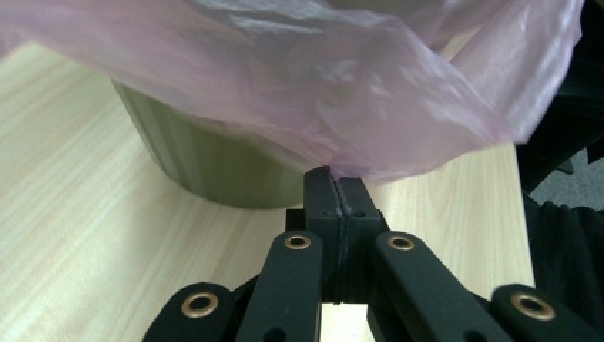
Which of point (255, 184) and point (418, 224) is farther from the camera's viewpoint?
point (418, 224)

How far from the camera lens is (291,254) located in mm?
68

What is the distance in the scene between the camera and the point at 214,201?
19.0cm

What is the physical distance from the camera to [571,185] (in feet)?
3.98

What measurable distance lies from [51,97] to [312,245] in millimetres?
235

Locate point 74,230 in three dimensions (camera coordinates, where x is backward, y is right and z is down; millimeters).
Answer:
(-166, -122, 32)

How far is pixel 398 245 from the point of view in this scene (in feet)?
0.24

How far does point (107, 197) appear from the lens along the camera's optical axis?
18.0 centimetres

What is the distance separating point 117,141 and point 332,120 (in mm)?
151

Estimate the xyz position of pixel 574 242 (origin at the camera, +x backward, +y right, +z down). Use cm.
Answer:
(-31.0, 27.8, 7.4)

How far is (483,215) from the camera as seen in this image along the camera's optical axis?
0.726 feet

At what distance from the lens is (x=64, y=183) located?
0.18 meters

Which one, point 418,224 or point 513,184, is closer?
point 418,224

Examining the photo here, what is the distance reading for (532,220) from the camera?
363mm

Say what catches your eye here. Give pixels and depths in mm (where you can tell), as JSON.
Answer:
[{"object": "olive bin wall", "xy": [215, 160], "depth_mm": 150}, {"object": "pink film", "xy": [399, 107]}]

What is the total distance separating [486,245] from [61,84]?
319 millimetres

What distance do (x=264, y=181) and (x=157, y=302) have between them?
0.08 m

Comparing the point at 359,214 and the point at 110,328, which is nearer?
the point at 359,214
